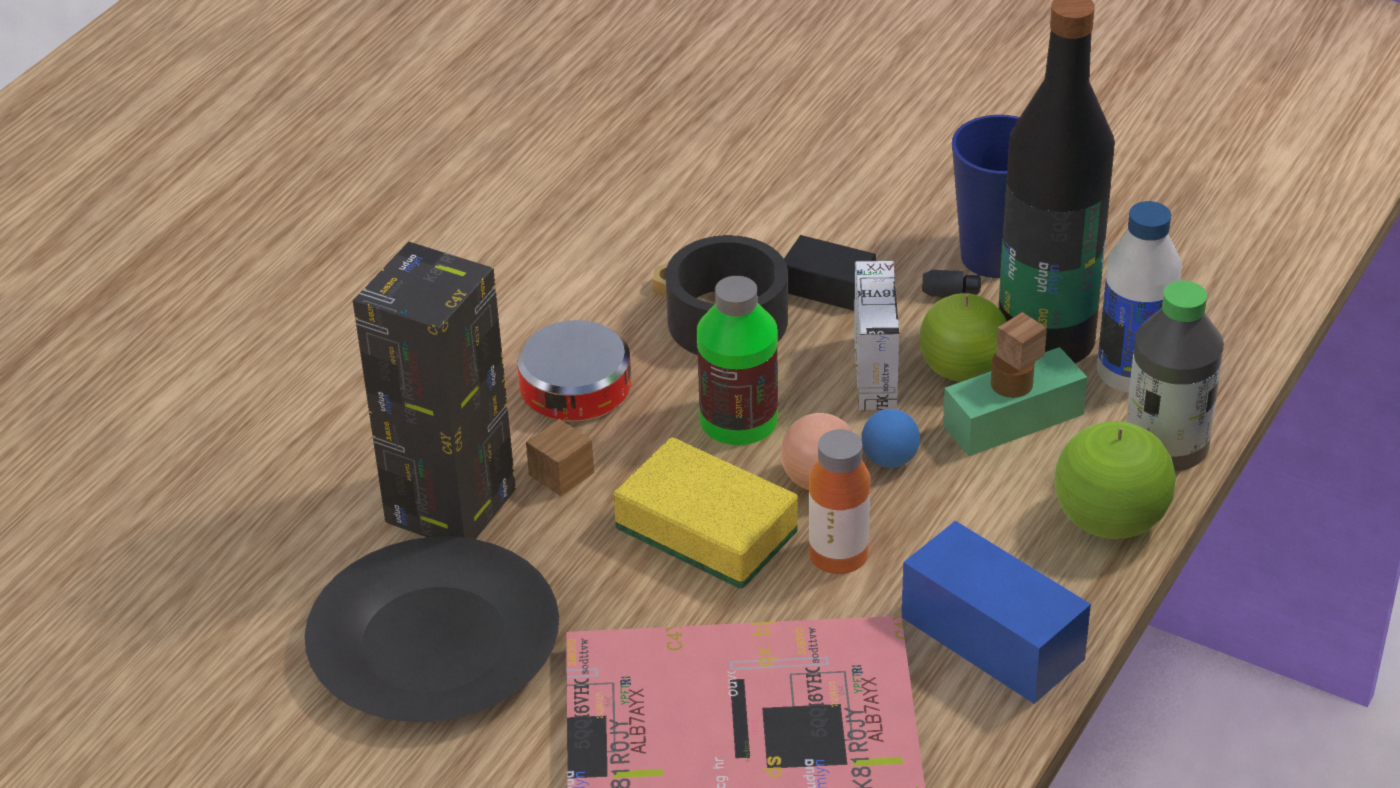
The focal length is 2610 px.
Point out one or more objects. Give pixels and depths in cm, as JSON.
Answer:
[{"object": "cylinder", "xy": [1011, 378], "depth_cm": 189.1}]

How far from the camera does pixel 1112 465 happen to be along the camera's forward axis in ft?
5.892

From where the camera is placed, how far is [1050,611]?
1.720 metres

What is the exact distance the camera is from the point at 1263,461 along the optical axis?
2757 millimetres

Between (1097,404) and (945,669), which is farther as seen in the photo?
(1097,404)

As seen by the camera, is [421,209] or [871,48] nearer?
[421,209]

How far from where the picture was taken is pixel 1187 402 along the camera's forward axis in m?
1.851

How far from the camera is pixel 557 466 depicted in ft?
6.143

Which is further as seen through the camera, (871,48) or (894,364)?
(871,48)

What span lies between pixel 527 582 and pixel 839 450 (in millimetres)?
237

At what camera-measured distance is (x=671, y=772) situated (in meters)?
1.677

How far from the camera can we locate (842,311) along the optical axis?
2.041 meters

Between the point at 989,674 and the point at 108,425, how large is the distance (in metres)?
0.693

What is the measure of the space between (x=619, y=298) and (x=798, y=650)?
415 millimetres

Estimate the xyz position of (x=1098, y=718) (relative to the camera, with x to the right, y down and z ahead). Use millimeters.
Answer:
(442, 360, 2893)

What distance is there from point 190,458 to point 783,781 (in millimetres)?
544

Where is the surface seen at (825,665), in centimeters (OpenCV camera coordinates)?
(8.4, 18.1, 174.2)

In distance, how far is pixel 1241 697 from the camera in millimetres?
2911
